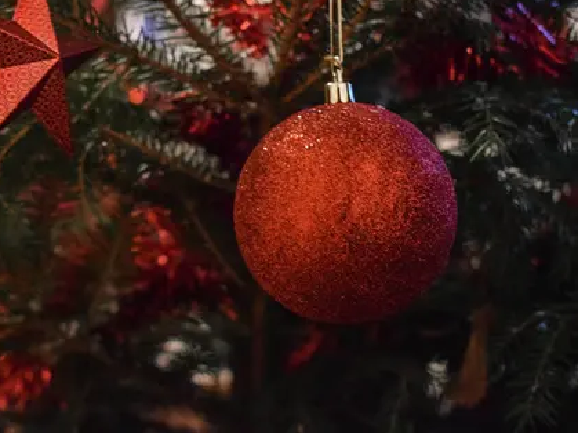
Q1. check: width of the red bauble seen at (345,214) < 4 inches? Write 1 for yes and 0 for no.
A1. 1

Q2. What is the distance between the camera and the red bauble seen at (345,214)?
A2. 18.2 inches

